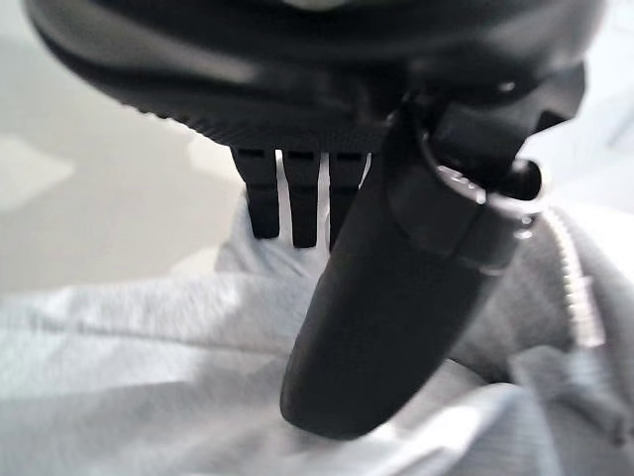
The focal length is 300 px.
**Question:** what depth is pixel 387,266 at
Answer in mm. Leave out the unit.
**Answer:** 60

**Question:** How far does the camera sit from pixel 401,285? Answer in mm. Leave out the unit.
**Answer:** 61

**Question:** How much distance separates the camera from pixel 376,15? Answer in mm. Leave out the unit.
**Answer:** 41

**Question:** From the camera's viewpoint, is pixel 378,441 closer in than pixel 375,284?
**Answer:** No

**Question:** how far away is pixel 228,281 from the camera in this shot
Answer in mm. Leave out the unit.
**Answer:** 119

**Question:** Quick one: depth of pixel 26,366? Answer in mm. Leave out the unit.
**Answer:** 108

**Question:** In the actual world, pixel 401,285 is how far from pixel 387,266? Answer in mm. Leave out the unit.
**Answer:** 5

